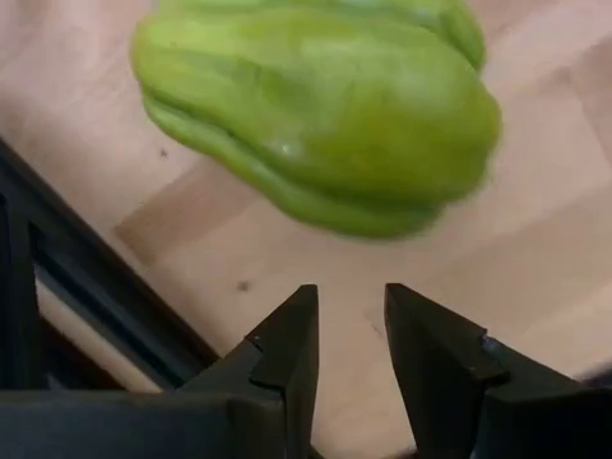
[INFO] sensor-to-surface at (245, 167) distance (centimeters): 11.3
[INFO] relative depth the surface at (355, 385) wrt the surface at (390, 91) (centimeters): 10.2
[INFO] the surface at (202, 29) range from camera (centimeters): 10.9
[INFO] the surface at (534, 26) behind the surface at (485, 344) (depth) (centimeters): 6.3
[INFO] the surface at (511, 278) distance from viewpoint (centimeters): 17.3
